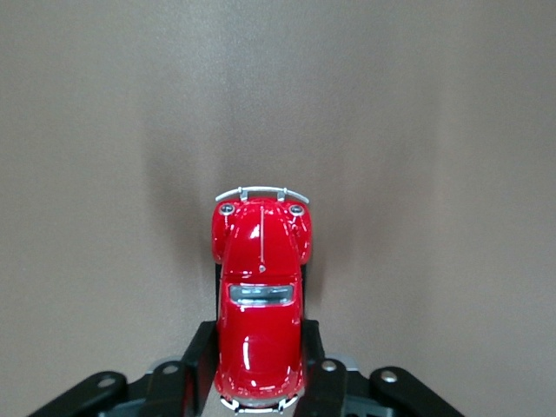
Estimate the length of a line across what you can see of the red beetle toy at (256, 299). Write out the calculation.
Physical size ≈ 3.6 cm
Edge pixels: (217, 299), (303, 299)
Size in the image = 303 − 217 = 86 px
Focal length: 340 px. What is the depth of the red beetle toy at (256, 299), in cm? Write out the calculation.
Distance = focal length × physical size / size in the image = 340 × 3.6 / 86 = 14.2 cm
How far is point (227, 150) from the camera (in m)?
0.16
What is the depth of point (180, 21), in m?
0.15
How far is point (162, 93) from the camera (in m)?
0.15
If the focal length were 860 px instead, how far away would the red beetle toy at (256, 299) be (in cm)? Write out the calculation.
Distance = focal length × physical size / size in the image = 860 × 3.6 / 86 = 36.0 cm
